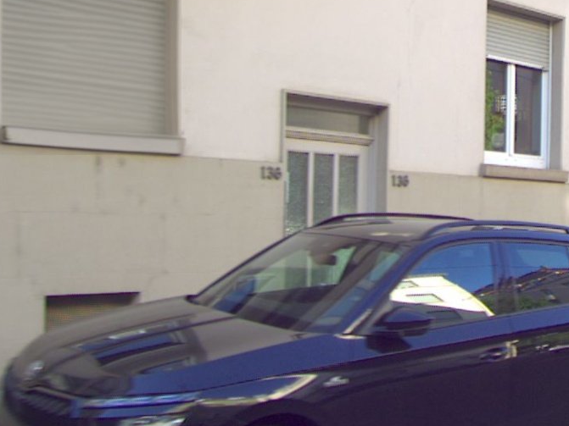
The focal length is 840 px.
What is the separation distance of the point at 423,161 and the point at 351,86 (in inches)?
49.0

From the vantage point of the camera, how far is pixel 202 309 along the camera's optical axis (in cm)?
450

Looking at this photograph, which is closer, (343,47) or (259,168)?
(259,168)

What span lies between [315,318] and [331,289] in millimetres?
430

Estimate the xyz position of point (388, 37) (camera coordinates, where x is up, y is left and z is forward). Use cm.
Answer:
(183, -115, 906)

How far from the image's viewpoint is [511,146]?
449 inches

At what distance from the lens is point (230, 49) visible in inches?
317

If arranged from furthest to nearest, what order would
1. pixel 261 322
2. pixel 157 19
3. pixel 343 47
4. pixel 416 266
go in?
pixel 343 47 → pixel 157 19 → pixel 416 266 → pixel 261 322

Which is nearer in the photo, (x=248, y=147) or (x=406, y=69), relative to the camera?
(x=248, y=147)

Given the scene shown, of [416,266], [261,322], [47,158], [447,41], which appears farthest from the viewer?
[447,41]

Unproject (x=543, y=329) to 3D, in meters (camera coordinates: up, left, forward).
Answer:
(-0.65, -1.49, 4.69)

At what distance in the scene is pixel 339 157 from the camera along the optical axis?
8962mm

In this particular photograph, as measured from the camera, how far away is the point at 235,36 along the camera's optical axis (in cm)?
807

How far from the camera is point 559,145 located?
10.7m

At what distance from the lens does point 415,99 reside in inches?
365

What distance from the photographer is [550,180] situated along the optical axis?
10444mm

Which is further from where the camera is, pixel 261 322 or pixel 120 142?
pixel 120 142

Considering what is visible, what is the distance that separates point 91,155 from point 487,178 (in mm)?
4726

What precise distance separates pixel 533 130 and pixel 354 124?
2.96 meters

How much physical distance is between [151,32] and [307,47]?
1519 millimetres

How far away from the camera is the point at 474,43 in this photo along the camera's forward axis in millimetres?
9721

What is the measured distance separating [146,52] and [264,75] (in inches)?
43.5

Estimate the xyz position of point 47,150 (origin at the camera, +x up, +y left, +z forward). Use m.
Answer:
(0.48, 1.87, 7.12)
